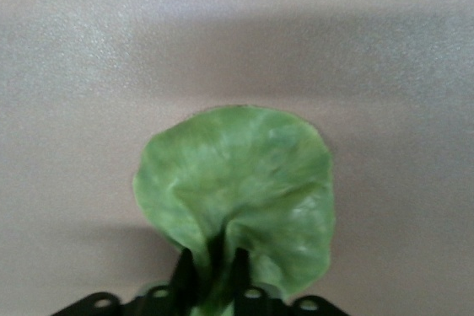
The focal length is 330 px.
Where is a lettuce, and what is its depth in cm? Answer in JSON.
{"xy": [235, 177], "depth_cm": 13.6}
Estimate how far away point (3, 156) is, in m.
0.13
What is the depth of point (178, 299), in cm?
12.1
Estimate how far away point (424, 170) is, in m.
0.13
